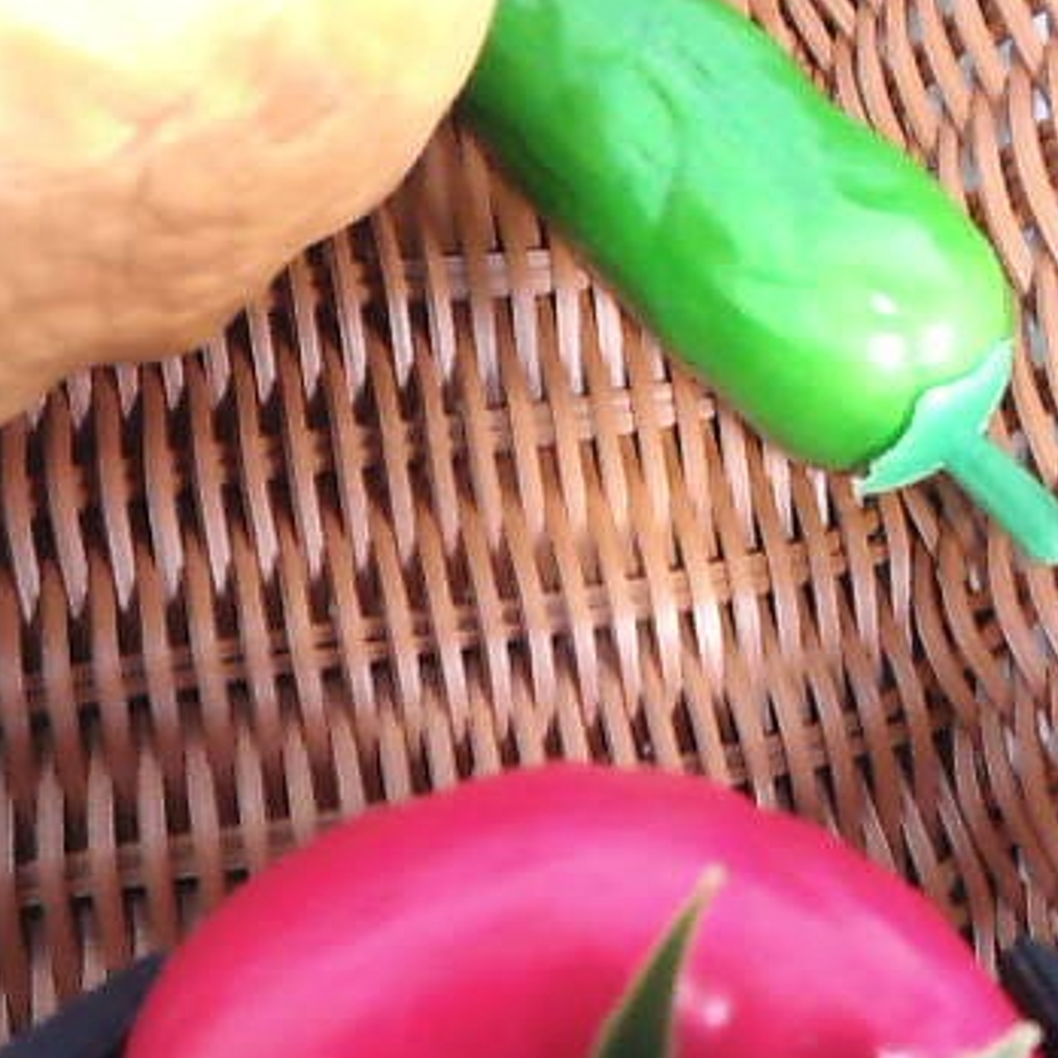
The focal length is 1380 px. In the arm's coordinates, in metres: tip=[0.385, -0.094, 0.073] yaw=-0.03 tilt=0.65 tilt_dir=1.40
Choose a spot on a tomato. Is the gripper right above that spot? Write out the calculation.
Tomato: at (381, 1019)
Where the gripper would land: (608, 986)
Offset right in the picture: about -0.018 m
Offset up in the picture: about -0.004 m
Picture right, in the arm's axes = (cos(yaw), sin(yaw)) = (cos(-0.03), sin(-0.03)) = (1.000, -0.030)
Picture up, in the arm's axes = (-sin(yaw), cos(yaw)) = (0.030, 1.000)
Move = offset right * picture right + offset up * picture up = -0.018 * (1.000, -0.030) + (-0.004) * (0.030, 1.000) = (-0.018, -0.003) m
Target = tip + move = (0.385, -0.094) + (-0.018, -0.003) = (0.367, -0.097) m
Length of the move = sqrt((-0.018)^2 + (-0.003)^2) = 0.018 m
Lined up (within 0.02 m)? 0.018 < 0.02, so yes
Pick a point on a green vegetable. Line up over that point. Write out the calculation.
Green vegetable: at (795, 256)
Where the gripper would land: (608, 986)
Offset right in the picture: about 0.020 m
Offset up in the picture: about 0.075 m
Picture right, in the arm's axes = (cos(yaw), sin(yaw)) = (cos(-0.03), sin(-0.03)) = (1.000, -0.030)
Picture up, in the arm's axes = (-sin(yaw), cos(yaw)) = (0.030, 1.000)
Move = offset right * picture right + offset up * picture up = 0.020 * (1.000, -0.030) + 0.075 * (0.030, 1.000) = (0.022, 0.074) m
Target = tip + move = (0.385, -0.094) + (0.022, 0.074) = (0.407, -0.020) m
Length of the move = sqrt(0.022^2 + 0.074^2) = 0.077 m
Lined up to begin with (within 0.02 m)? 0.077 >= 0.02, so no
